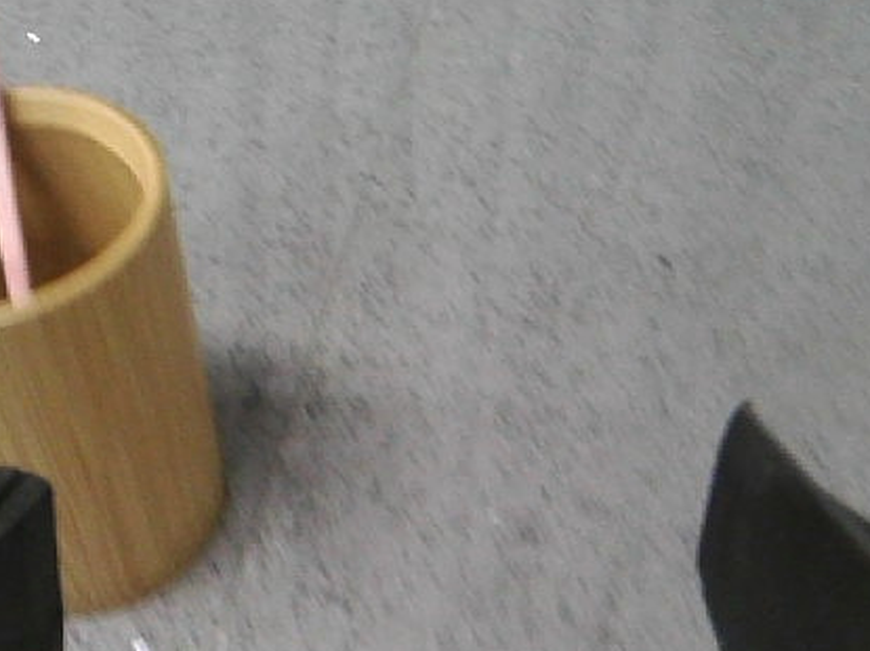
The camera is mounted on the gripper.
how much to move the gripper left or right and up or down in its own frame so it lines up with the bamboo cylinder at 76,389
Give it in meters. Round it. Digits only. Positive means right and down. [-0.07, 0.04]
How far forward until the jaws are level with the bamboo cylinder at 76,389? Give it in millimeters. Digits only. 115
